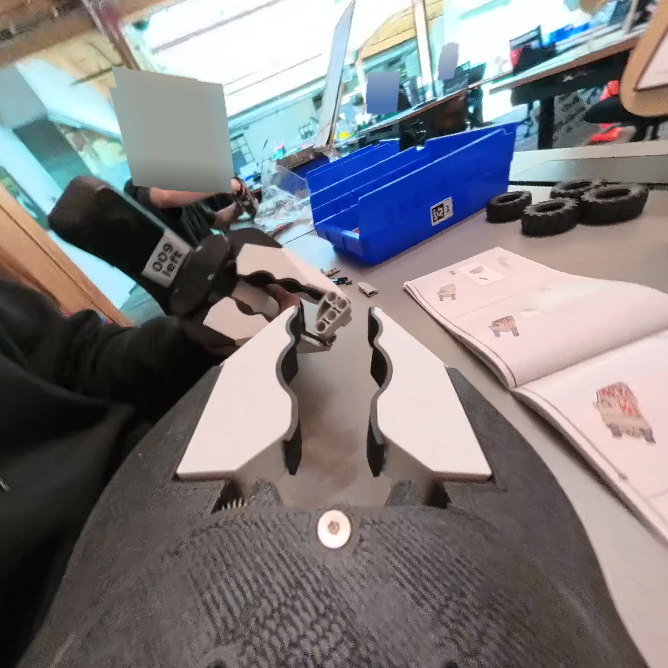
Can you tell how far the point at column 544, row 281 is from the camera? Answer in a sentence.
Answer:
The depth of the point at column 544, row 281 is 26.8 centimeters.
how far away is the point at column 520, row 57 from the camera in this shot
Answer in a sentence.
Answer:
The point at column 520, row 57 has a depth from the camera of 332.2 centimeters.
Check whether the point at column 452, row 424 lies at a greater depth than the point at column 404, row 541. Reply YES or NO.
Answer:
YES
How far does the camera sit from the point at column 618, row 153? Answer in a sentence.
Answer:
The estimated depth of the point at column 618, row 153 from the camera is 44.8 centimeters.
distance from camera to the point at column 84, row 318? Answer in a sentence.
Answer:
The photo places the point at column 84, row 318 at a depth of 34.5 centimeters.
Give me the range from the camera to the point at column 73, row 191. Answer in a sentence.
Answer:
The point at column 73, row 191 lies at roughly 16.2 centimeters from the camera.
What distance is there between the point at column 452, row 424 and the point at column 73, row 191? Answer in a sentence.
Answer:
A straight line from the point at column 452, row 424 to the point at column 73, row 191 would be 22.8 centimeters long.
